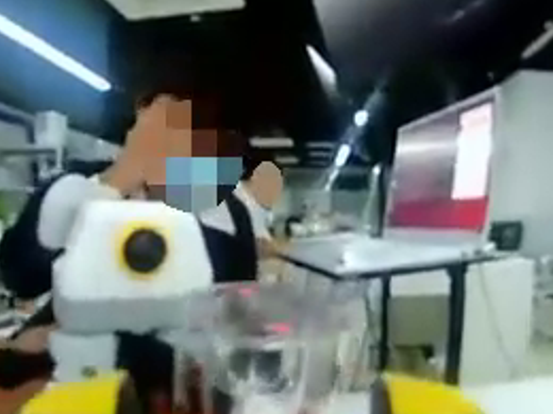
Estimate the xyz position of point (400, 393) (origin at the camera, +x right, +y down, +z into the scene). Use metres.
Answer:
(0.031, 0.046, 0.099)

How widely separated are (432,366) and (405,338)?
229 millimetres

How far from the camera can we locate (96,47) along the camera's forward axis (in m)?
4.058

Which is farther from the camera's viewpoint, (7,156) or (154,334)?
(7,156)

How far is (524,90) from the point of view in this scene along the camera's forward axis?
434.1 centimetres

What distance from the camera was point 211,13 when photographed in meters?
3.515

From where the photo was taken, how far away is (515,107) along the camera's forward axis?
4368 mm

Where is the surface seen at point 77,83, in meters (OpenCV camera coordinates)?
(-2.559, -1.585, 5.205)

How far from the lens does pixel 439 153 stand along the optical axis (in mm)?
788

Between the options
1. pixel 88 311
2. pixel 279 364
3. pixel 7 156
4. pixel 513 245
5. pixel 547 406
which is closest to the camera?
pixel 279 364

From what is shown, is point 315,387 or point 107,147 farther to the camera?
point 107,147

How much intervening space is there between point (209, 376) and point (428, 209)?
74.5 cm

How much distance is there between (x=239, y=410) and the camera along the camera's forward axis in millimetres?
102

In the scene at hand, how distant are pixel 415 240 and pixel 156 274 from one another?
2.173ft

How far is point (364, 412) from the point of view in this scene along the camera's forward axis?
491mm

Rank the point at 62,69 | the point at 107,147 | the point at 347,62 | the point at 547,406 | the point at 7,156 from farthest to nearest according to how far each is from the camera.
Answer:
the point at 107,147 → the point at 7,156 → the point at 62,69 → the point at 347,62 → the point at 547,406

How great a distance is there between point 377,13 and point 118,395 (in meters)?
0.891

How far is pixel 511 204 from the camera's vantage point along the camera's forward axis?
4311 millimetres

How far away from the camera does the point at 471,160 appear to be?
0.683 m

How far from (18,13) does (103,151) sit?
3.258 meters

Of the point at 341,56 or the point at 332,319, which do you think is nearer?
the point at 332,319

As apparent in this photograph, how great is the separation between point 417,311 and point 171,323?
1.857 m

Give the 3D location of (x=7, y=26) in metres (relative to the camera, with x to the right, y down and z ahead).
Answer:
(-2.307, -1.548, 3.109)
